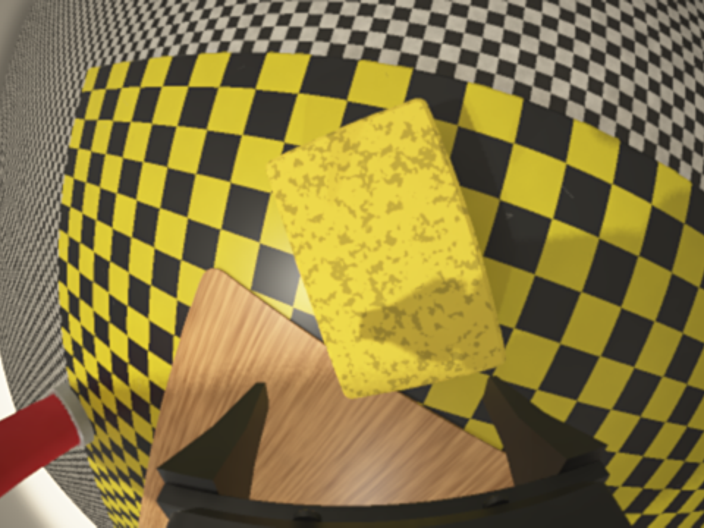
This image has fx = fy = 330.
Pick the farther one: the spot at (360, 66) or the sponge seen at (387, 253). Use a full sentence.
Of the spot at (360, 66) and the sponge seen at (387, 253), the one farther from the camera is the spot at (360, 66).

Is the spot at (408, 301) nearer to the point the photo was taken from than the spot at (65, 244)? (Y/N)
Y

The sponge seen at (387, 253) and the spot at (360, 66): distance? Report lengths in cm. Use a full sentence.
The direct distance between the sponge seen at (387, 253) and the spot at (360, 66) works out to 10.4 cm.

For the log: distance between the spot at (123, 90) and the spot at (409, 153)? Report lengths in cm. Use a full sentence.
Measured point to point, the spot at (123, 90) and the spot at (409, 153) are 24.8 cm apart.

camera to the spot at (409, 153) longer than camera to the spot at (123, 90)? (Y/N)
N

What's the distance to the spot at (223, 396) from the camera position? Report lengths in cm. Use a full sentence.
Relative to the camera, the spot at (223, 396) sits at a depth of 20.5 cm.

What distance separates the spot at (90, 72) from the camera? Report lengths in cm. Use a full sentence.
The photo places the spot at (90, 72) at a depth of 21.0 cm.

